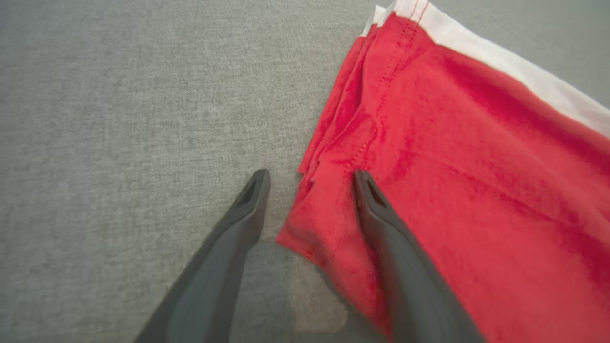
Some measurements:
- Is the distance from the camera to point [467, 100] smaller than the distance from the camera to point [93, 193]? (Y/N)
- N
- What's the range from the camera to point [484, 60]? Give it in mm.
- 116 mm
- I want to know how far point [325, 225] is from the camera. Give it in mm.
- 84 mm
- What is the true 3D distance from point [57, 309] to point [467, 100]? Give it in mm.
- 184 mm
